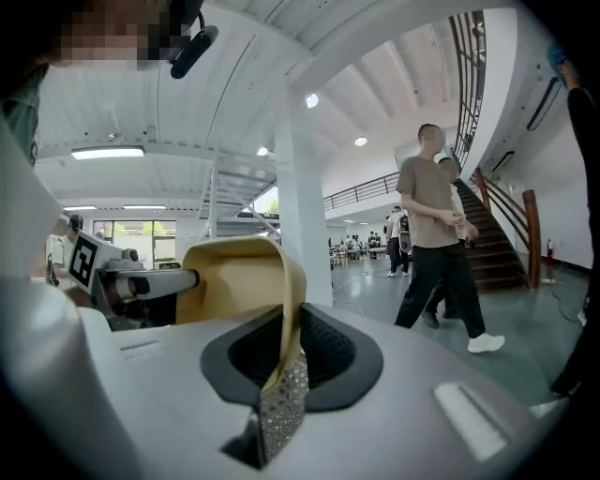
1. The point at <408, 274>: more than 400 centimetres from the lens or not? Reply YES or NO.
NO.
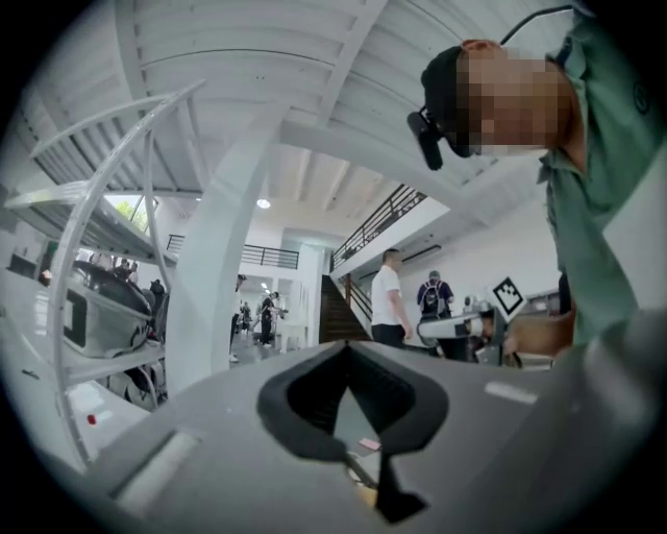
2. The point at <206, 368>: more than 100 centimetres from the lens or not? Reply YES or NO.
NO.
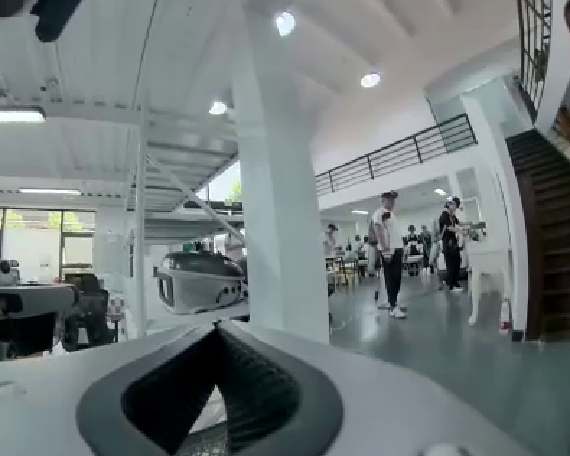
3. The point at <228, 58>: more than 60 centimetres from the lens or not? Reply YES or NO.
YES.
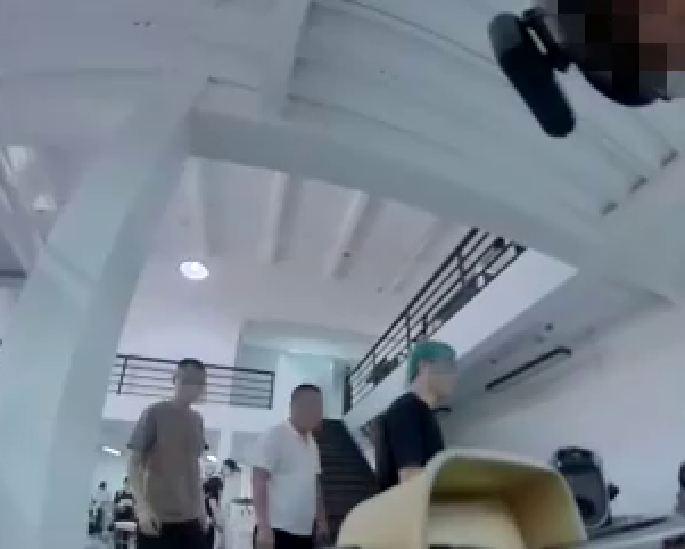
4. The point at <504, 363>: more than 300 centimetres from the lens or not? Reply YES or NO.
YES.
